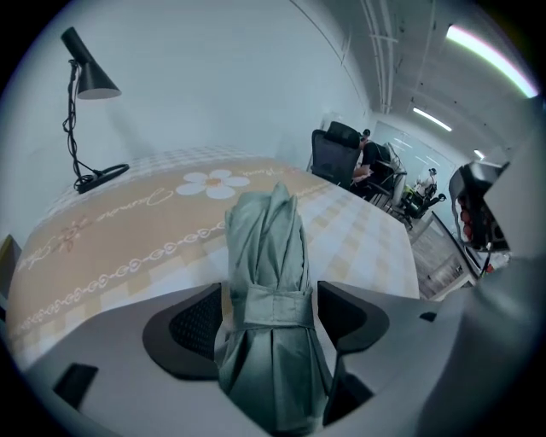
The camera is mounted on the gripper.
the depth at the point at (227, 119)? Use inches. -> 27.6
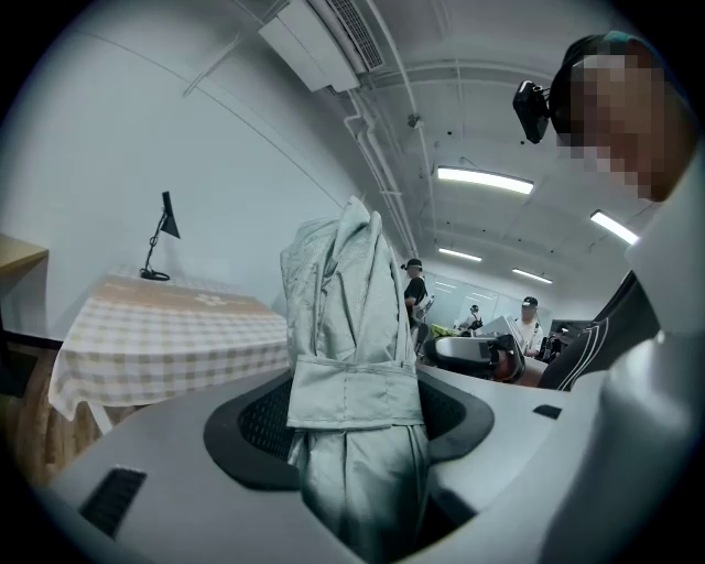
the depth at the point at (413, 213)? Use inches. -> 153.0
